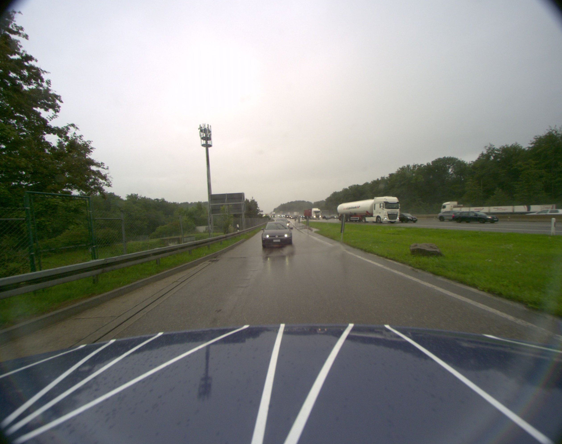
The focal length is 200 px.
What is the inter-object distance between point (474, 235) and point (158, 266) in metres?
17.8

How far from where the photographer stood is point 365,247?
9.80 m

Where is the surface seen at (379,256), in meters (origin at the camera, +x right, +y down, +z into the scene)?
(3.85, 1.33, 7.85)

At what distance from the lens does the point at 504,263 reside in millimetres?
6219

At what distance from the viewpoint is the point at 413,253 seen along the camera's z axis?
6683 mm

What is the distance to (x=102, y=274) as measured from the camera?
442 cm

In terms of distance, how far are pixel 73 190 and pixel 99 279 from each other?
14.7ft

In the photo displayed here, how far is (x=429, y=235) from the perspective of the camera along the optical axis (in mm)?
15047

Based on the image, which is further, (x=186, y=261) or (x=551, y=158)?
(x=551, y=158)

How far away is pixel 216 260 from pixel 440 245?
36.0ft

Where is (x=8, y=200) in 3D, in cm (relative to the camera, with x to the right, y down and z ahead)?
(-694, -54, 526)

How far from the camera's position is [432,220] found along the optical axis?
34474 millimetres

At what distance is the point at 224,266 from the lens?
768cm

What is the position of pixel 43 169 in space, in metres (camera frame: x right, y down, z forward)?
(-7.49, -1.65, 6.49)

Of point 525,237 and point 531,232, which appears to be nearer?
point 525,237

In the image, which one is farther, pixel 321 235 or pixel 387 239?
pixel 321 235

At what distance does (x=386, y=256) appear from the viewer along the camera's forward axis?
7672 millimetres

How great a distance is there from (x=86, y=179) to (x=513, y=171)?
118 metres

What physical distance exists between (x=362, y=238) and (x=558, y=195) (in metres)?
83.0

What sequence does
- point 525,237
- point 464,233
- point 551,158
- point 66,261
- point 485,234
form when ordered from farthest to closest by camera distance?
point 551,158
point 66,261
point 464,233
point 485,234
point 525,237

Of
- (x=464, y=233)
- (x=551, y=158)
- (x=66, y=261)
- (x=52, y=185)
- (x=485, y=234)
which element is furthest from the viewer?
(x=551, y=158)

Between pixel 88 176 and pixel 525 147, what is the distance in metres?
117

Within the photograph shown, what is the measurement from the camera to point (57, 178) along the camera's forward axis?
6.20 meters
